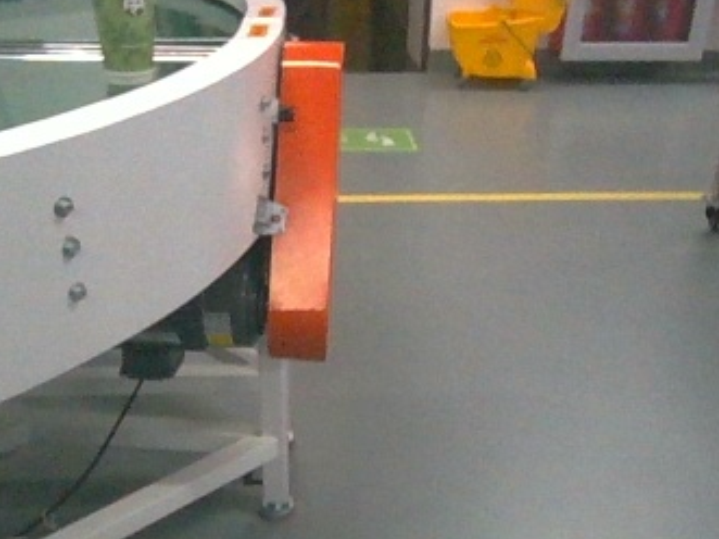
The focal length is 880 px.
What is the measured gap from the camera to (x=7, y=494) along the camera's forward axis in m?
1.565

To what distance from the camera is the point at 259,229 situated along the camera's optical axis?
1180 mm

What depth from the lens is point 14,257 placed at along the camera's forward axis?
78.6 centimetres

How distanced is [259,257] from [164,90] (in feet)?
1.061

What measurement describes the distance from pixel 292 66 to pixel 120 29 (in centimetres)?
23.3

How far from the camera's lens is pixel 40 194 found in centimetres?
79.3

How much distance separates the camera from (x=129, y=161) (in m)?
0.876

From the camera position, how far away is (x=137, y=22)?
42.75 inches

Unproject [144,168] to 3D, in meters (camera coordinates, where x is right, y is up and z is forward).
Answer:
(-0.218, 0.101, 0.898)

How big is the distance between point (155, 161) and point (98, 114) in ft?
0.245

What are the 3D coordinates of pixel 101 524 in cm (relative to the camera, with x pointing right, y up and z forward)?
(-38.9, -38.5, 128.1)

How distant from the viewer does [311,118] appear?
1.204 m

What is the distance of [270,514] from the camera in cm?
156.1

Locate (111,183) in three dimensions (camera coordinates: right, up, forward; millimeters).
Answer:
(-242, 83, 860)

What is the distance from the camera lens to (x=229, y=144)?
1.043 meters
